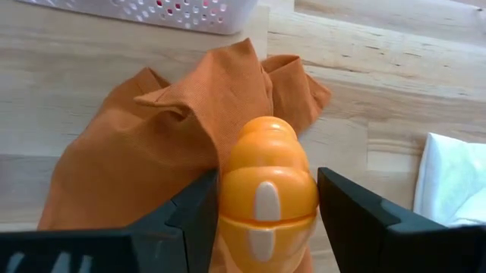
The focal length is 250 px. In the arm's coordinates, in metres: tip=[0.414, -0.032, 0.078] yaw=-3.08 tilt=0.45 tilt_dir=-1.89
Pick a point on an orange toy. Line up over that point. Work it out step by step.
Orange toy: pixel (269, 199)
Where the gripper would land: (272, 178)
Gap right in the image ≈ -0.007 m
Gap up in the image ≈ -0.006 m
Image right, in the arm's axes = (cos(yaw), sin(yaw)) = (cos(-3.08), sin(-3.08)) = (-0.998, -0.062)
Image up, in the arm's axes = (-sin(yaw), cos(yaw)) = (0.062, -0.998)
Move = gap right * image right + gap up * image up = -0.007 * (-0.998, -0.062) + (-0.006) * (0.062, -0.998) = (0.007, 0.006) m
New position = tip + move = (0.414, -0.032) + (0.007, 0.006) = (0.421, -0.026) m
Length of the move = sqrt(0.007^2 + 0.006^2) = 0.009 m
Lined up before moving (within 0.02 m)? 0.009 < 0.02, so yes
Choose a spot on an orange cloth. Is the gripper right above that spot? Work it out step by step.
Orange cloth: pixel (157, 136)
Where the gripper would land: (272, 178)
Gap right in the image ≈ -0.057 m
Gap up in the image ≈ 0.020 m
Image right, in the arm's axes = (cos(yaw), sin(yaw)) = (cos(-3.08), sin(-3.08)) = (-0.998, -0.062)
Image up, in the arm's axes = (-sin(yaw), cos(yaw)) = (0.062, -0.998)
Move = gap right * image right + gap up * image up = -0.057 * (-0.998, -0.062) + 0.020 * (0.062, -0.998) = (0.058, -0.016) m
New position = tip + move = (0.414, -0.032) + (0.058, -0.016) = (0.472, -0.048) m
Length of the move = sqrt(0.058^2 + (-0.016)^2) = 0.060 m
Lined up (within 0.02 m)? 0.060 >= 0.02, so no
